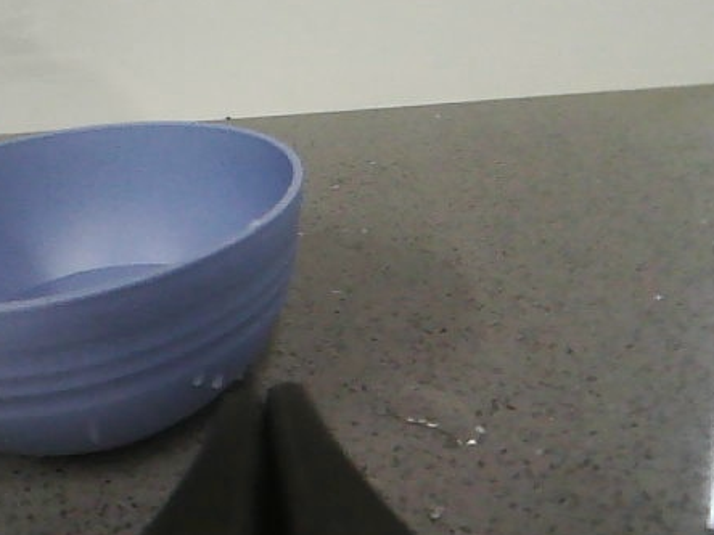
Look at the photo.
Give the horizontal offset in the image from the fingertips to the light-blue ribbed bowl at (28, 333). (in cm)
5.5 centimeters left
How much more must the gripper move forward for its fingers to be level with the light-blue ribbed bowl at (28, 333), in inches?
About 2.5 inches
